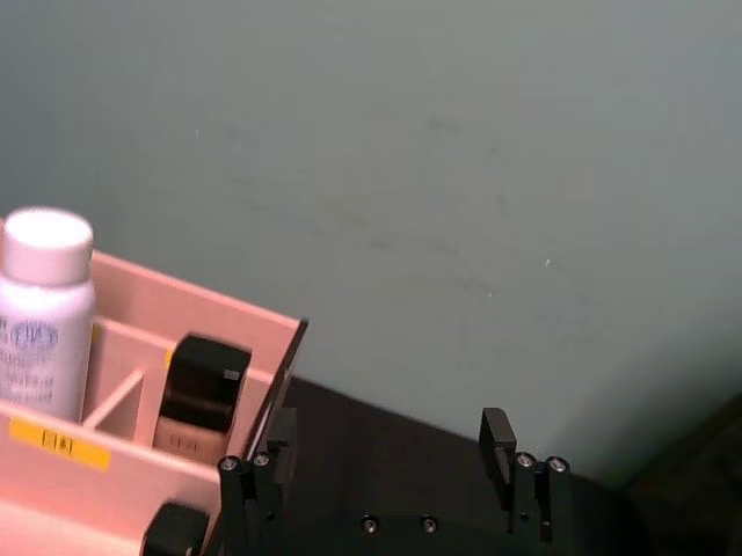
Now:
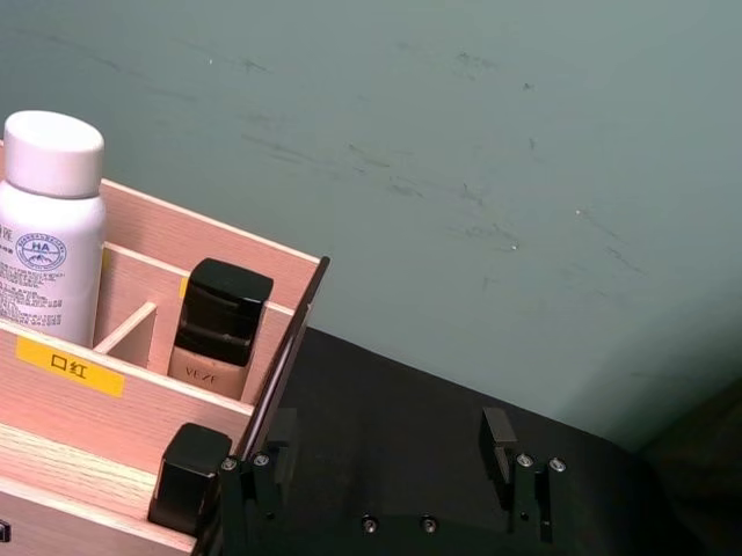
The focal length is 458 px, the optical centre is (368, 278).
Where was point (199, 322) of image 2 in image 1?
[183, 391]
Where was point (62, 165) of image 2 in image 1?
[54, 258]
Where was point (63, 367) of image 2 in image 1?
[52, 444]
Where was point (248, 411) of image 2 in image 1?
hidden
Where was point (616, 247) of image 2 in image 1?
[584, 292]
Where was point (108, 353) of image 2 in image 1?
[95, 427]
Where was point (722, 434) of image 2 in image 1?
[698, 472]
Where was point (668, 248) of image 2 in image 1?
[633, 292]
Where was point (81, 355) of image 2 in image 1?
[70, 432]
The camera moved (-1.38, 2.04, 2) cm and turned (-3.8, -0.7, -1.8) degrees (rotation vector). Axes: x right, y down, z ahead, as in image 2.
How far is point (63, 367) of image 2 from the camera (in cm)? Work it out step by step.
Same point in image 1: (52, 444)
Lens distortion: small
Without the rotation = (52, 444) rotated by (3.8, 0.7, 1.8) degrees = (62, 400)
Shift in y = 400 - 367 = 33 px
Pixels from centre = 400 - 278 = 122 px
Depth = (focal length × move down - pixels from centre × move ahead) / shift = (458 × 2.04 - 122 × 2) / 33 = (934.32 - 244) / 33 = 690.32 / 33 = 20.9 cm
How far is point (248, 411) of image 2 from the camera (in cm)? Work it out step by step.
Same point in image 1: hidden, so can't triangulate
Estimated depth ≈ 20.7 cm
